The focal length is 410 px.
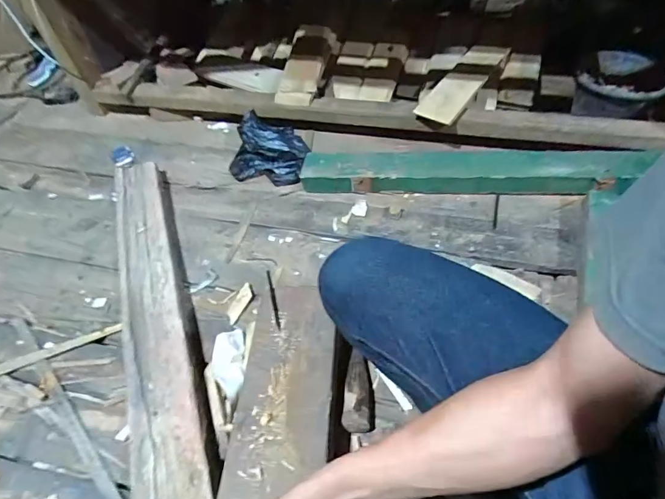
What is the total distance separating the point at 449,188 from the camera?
1.01 m

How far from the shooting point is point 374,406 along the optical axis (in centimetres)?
67.0

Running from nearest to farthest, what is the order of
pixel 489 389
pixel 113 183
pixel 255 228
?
pixel 489 389 < pixel 255 228 < pixel 113 183

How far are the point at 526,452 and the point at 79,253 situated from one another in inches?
40.28

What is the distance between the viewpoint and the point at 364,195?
3.434 ft

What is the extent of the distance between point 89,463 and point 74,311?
32.7 centimetres

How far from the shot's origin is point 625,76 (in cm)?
105.0

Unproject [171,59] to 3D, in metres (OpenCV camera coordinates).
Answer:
(-0.579, -0.695, 1.530)

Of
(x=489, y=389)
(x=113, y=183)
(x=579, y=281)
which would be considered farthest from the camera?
(x=113, y=183)

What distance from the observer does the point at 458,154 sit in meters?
1.04

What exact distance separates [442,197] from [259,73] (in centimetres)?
72.6

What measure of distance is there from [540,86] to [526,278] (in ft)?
2.39

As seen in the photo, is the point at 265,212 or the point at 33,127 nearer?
the point at 265,212

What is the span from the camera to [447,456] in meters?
0.34

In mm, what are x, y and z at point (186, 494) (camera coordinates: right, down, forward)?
(-202, 345, 590)

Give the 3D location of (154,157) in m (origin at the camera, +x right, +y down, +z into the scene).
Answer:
(-0.512, -0.268, 1.225)

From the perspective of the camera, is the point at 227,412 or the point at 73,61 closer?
the point at 227,412

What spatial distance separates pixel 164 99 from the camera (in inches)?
49.81

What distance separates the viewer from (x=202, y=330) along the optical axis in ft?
2.73

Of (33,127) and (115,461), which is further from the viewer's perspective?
(33,127)

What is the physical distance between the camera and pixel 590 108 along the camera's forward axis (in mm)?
1053

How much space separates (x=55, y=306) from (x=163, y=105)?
69.1 cm

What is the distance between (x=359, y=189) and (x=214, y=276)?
1.351 ft
